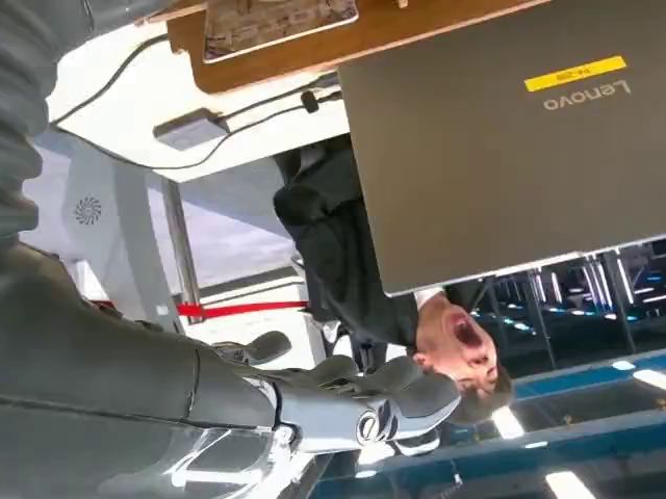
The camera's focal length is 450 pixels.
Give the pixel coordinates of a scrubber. scrubber not visible
